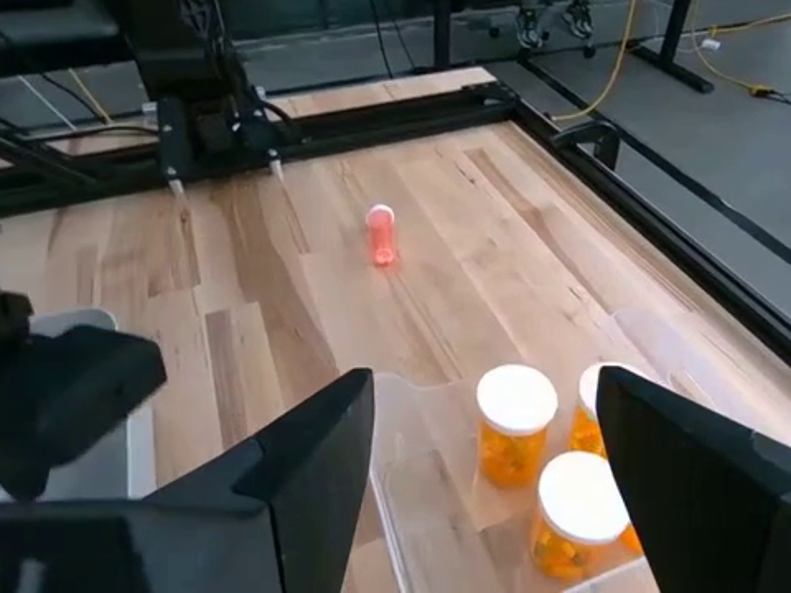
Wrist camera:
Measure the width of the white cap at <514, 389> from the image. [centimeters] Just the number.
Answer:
4.5
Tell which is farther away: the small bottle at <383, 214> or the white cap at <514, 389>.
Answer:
small bottle
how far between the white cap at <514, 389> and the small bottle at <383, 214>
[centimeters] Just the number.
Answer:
25.4
